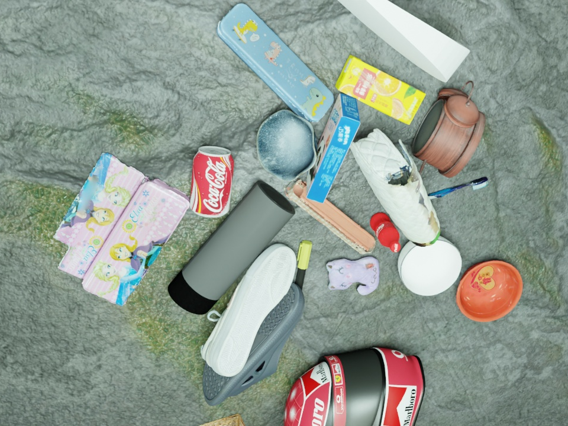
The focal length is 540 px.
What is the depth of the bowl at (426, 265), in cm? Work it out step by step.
Edge pixels: (397, 265), (462, 265)
True span across the line of sight ≈ 11.8 cm
Span in pixels = 462 - 397 = 65 px
Depth = focal length · true span / span in pixels = 540 · 11.8 / 65 = 98.0 cm
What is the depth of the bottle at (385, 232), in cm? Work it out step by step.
Edge pixels: (374, 213), (398, 251)
True span across the line of sight ≈ 7.7 cm
Span in pixels = √((398 - 374)² + (251 - 213)²) = 45 px
Depth = focal length · true span / span in pixels = 540 · 7.7 / 45 = 92.4 cm
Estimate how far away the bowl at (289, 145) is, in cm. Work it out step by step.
Edge pixels: (286, 109), (287, 181)
True span across the line of sight ≈ 11.6 cm
Span in pixels = √((287 - 286)² + (181 - 109)²) = 72 px
Depth = focal length · true span / span in pixels = 540 · 11.6 / 72 = 87.0 cm
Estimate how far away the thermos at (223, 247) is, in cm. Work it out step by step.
Edge pixels: (279, 193), (181, 307)
True span across the line of sight ≈ 25.5 cm
Span in pixels = √((279 - 181)² + (307 - 193)²) = 150 px
Depth = focal length · true span / span in pixels = 540 · 25.5 / 150 = 91.8 cm
